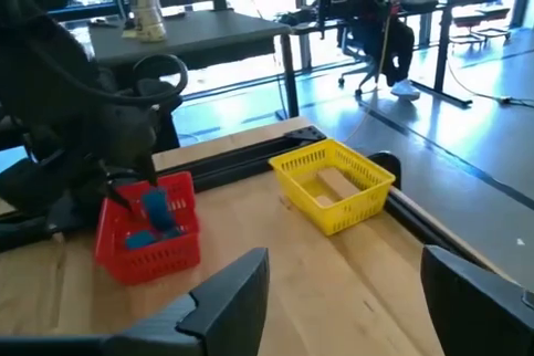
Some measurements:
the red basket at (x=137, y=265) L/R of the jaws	left
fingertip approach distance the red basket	25.4 centimetres
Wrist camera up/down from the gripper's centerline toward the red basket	down
